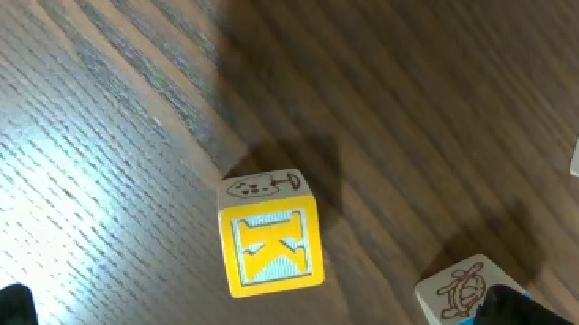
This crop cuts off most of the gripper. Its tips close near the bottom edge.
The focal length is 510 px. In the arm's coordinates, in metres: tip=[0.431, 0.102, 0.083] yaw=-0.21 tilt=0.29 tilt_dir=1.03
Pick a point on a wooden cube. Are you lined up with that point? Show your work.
Wooden cube: at (268, 218)
Spot straight below the gripper: (230, 212)
Offset right in the image ≈ 0.011 m
Offset up in the image ≈ -0.002 m
Image right, in the arm's axes = (cos(yaw), sin(yaw)) = (cos(-0.21), sin(-0.21)) = (0.978, -0.208)
Image up, in the arm's axes = (-sin(yaw), cos(yaw)) = (0.208, 0.978)
Move = offset right * image right + offset up * image up = 0.011 * (0.978, -0.208) + (-0.002) * (0.208, 0.978) = (0.010, -0.004) m
Goal = tip + move = (0.431, 0.102) + (0.010, -0.004) = (0.441, 0.098) m
Length of the move = sqrt(0.010^2 + (-0.004)^2) = 0.011 m
Lined up (within 0.02 m)? 0.011 < 0.02, so yes
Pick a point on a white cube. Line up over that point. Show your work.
White cube: at (450, 292)
Spot straight below the gripper: (230, 212)
Offset right in the image ≈ 0.080 m
Offset up in the image ≈ -0.037 m
Image right, in the arm's axes = (cos(yaw), sin(yaw)) = (cos(-0.21), sin(-0.21)) = (0.978, -0.208)
Image up, in the arm's axes = (-sin(yaw), cos(yaw)) = (0.208, 0.978)
Move = offset right * image right + offset up * image up = 0.080 * (0.978, -0.208) + (-0.037) * (0.208, 0.978) = (0.071, -0.053) m
Goal = tip + move = (0.431, 0.102) + (0.071, -0.053) = (0.502, 0.049) m
Length of the move = sqrt(0.071^2 + (-0.053)^2) = 0.089 m
Lined up before moving (within 0.02 m)? 0.089 >= 0.02, so no
